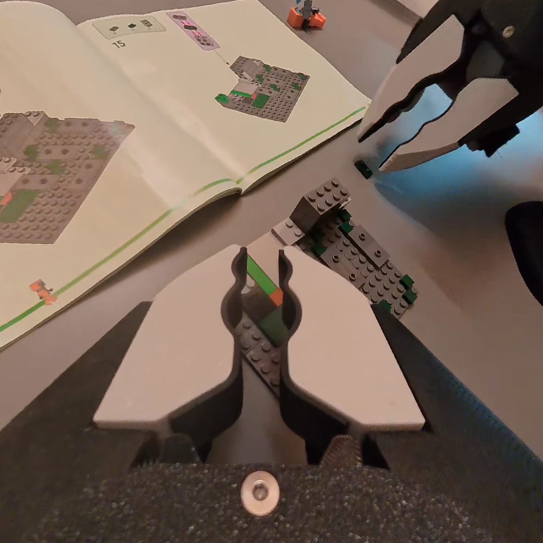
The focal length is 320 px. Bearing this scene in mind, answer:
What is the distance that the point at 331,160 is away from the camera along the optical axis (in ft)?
0.876

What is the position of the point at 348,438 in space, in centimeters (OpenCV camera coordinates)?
(1.4, 3.1, 6.0)

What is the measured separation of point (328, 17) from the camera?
0.379 m

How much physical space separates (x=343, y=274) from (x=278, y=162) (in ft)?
0.316

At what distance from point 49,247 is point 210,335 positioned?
125 mm

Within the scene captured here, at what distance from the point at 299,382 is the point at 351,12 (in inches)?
19.42

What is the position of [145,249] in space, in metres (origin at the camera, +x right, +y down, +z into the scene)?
(-0.067, -0.012, 0.168)

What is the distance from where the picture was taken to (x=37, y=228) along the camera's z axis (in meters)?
0.159

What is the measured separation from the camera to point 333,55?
0.344 meters

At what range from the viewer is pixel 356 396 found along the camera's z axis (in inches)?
2.71

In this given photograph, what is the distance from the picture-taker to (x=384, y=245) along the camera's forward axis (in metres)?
0.243

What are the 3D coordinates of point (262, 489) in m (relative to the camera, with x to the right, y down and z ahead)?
(-0.002, 0.035, 0.051)

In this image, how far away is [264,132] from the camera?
0.248m

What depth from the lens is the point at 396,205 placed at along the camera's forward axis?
0.268 m

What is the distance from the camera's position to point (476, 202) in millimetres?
309
